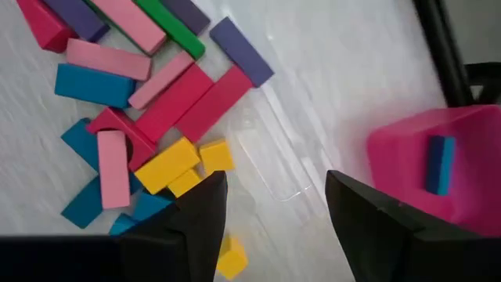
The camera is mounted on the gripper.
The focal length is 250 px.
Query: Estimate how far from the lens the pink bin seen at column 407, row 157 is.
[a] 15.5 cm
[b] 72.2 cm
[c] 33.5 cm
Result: c
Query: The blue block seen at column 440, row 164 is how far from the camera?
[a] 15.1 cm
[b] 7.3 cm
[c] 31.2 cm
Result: c
